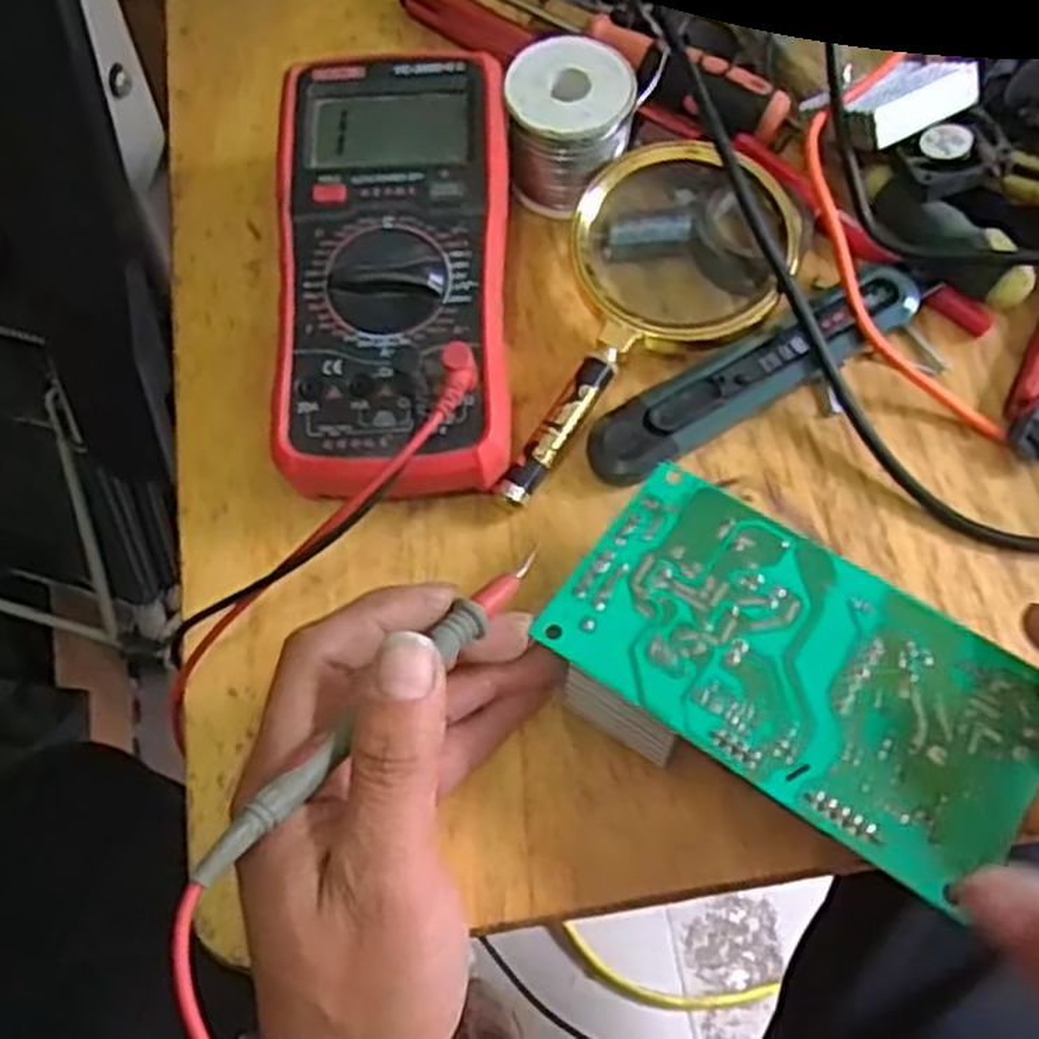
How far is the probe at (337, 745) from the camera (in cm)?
28.6
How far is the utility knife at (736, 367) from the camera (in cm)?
39.9
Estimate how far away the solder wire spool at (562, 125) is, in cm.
42.2
